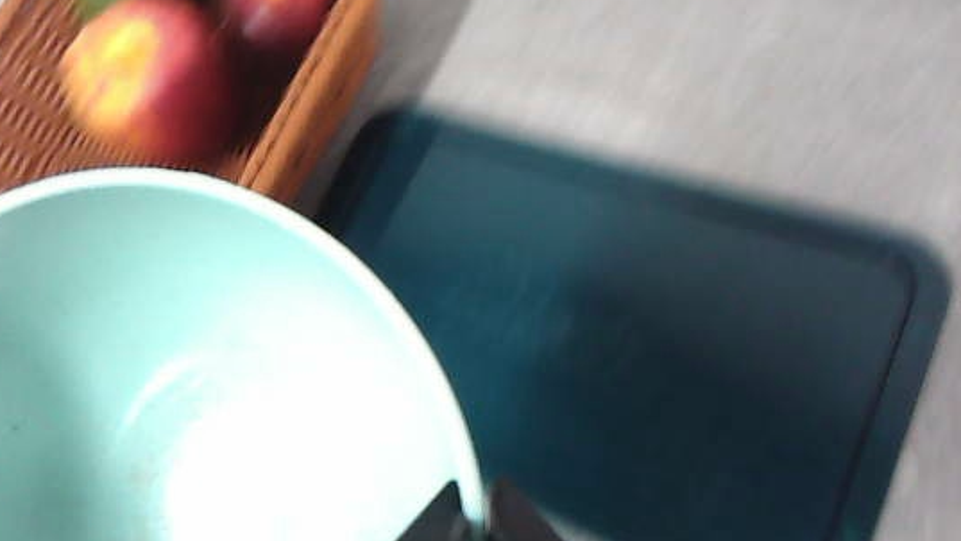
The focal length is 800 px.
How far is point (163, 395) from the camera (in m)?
0.176
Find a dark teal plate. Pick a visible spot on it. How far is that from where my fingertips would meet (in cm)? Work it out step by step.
Where the fingertips would meet: at (480, 506), depth ≈ 12.3 cm
Dark teal plate: at (688, 364), depth ≈ 32.7 cm
Ahead = object depth - fingertip depth = 32.7 - 12.3 = 20.4 cm
Right of the fingertips ≈ 8.6 cm
Down from the fingertips ≈ -0.9 cm
Distance = sqrt(ahead^2 + right^2 + down^2) = sqrt(20.4^2 + 8.6^2 + (-0.9)^2) = 22.2 cm
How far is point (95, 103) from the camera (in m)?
0.356
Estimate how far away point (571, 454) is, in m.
0.326
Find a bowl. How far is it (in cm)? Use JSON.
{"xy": [170, 418], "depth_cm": 17.7}
